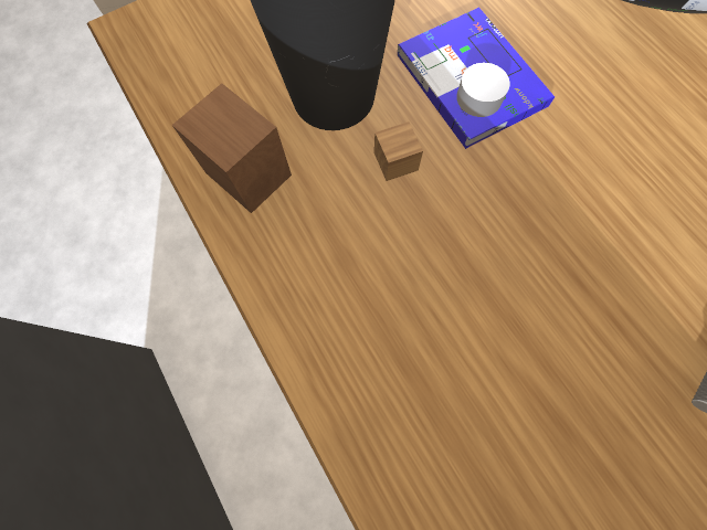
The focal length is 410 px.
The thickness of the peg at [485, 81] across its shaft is 1.1 inches.
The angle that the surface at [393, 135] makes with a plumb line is 90°.
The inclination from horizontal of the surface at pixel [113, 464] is 90°.
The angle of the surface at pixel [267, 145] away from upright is 0°.
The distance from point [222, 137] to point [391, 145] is 3.5 inches.
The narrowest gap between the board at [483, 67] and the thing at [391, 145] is 1.2 inches.
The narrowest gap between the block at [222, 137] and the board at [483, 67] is 4.0 inches.
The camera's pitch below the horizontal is 73°.
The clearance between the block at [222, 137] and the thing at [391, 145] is 2.0 inches.
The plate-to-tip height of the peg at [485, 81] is 0.5 inches.
